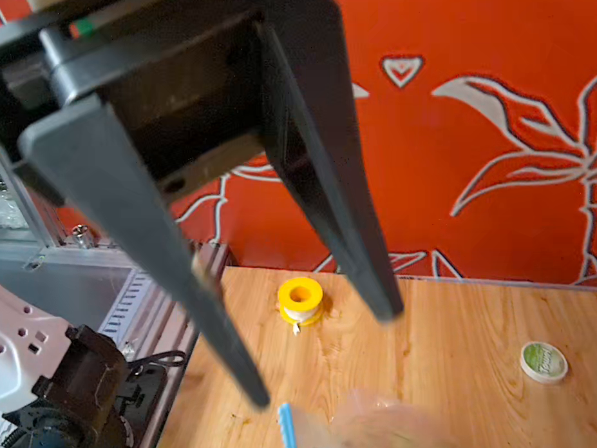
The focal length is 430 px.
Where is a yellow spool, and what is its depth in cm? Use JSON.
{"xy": [299, 296], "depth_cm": 57.8}
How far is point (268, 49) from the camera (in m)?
0.122
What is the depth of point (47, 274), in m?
0.671
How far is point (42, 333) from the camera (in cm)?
34.1
